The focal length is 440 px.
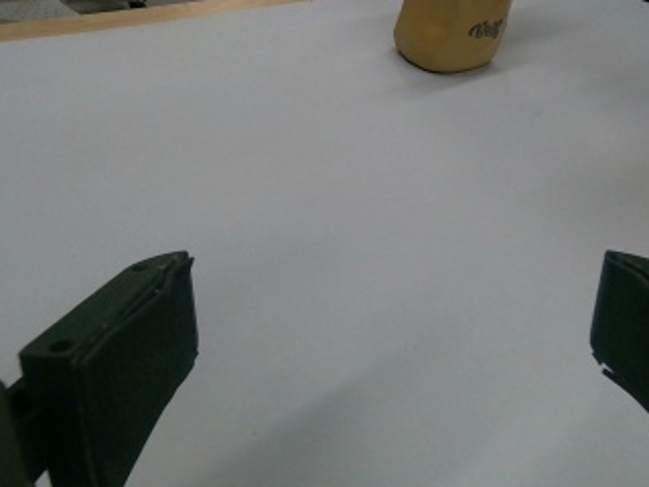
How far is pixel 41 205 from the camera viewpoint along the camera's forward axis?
20.1cm

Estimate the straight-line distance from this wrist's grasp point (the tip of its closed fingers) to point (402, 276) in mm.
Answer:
77

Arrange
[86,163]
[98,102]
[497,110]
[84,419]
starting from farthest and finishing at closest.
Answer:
1. [497,110]
2. [98,102]
3. [86,163]
4. [84,419]

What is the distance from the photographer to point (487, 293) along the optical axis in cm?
18.3

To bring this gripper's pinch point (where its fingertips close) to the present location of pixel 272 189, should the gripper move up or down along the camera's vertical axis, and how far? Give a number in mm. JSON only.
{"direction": "up", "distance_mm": 33}

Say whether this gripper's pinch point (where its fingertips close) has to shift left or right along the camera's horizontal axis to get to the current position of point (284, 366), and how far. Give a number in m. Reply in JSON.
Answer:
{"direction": "left", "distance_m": 0.029}

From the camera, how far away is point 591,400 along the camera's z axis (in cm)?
15.1

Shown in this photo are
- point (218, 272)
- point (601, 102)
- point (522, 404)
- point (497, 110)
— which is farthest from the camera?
point (601, 102)

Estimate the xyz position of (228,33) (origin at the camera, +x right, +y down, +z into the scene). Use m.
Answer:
(-0.077, -0.169, 0.355)

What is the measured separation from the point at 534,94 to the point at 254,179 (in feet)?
0.75

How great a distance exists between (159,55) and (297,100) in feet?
0.37

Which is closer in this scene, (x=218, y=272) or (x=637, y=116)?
(x=218, y=272)

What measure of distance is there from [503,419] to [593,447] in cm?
2.9

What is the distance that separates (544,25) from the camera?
16.98 inches

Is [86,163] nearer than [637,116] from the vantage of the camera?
Yes

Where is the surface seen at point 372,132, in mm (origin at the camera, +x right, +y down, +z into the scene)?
(29, -67, 264)

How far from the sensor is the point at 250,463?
131mm

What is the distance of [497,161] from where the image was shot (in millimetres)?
253

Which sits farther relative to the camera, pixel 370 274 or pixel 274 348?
pixel 370 274

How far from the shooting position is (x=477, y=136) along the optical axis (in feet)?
0.89

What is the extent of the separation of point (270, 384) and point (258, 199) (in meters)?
0.10

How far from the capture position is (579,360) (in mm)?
163

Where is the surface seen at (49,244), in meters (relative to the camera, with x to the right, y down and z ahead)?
(-0.114, 0.000, 0.186)

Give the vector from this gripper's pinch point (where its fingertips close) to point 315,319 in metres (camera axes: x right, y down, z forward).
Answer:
(-0.019, 0.023, 0.057)

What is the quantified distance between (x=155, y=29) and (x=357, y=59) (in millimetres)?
162

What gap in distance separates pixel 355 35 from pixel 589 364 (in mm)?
316

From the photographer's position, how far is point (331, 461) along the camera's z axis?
0.13 m
